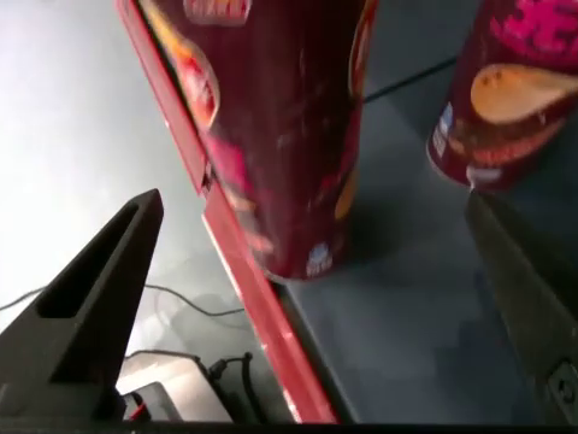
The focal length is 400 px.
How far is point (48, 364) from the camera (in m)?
0.069
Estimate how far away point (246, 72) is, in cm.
10.2
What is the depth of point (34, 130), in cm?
149.5
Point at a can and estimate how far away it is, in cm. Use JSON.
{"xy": [543, 42], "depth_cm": 16.0}
